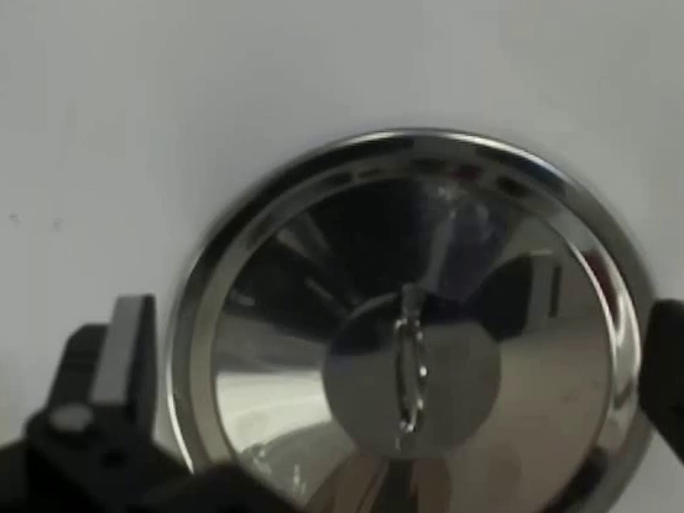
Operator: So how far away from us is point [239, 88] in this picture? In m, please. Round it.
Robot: 0.18 metres.
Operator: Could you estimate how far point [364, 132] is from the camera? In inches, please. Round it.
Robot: 7 inches.
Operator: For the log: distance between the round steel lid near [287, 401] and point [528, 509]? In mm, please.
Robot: 56 millimetres.
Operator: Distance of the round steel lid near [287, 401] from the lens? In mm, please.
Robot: 193 millimetres.
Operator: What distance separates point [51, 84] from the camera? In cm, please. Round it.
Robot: 18 centimetres.
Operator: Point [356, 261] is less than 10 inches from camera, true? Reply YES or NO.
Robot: YES.
